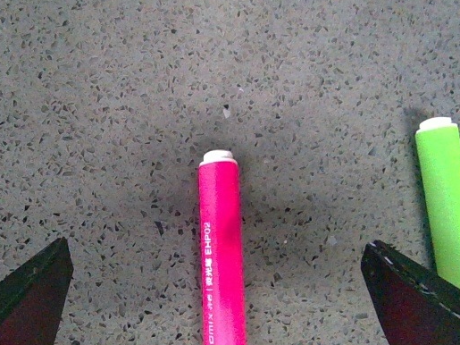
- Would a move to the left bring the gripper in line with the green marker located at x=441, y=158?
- Nope
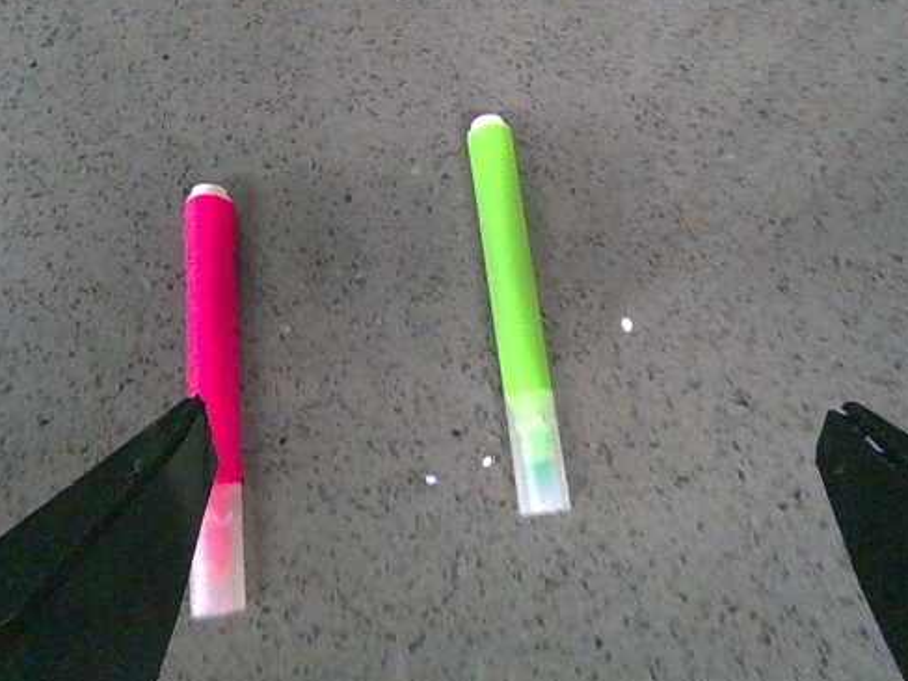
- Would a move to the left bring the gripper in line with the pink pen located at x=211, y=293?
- Yep
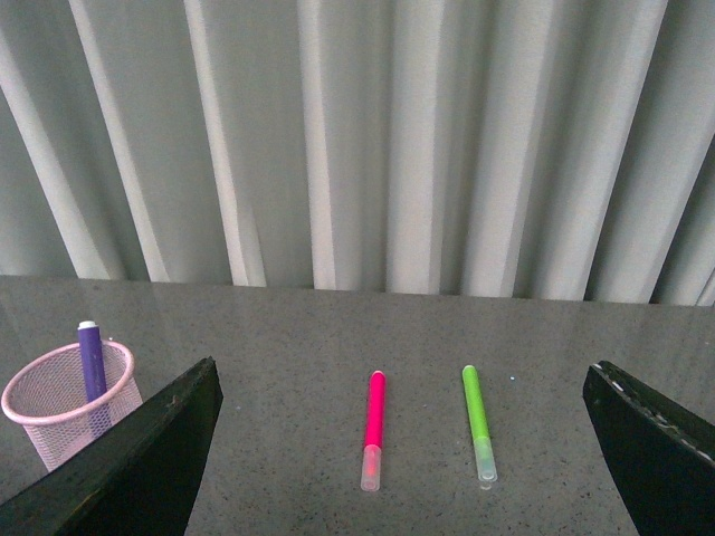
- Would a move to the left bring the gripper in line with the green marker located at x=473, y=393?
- Nope
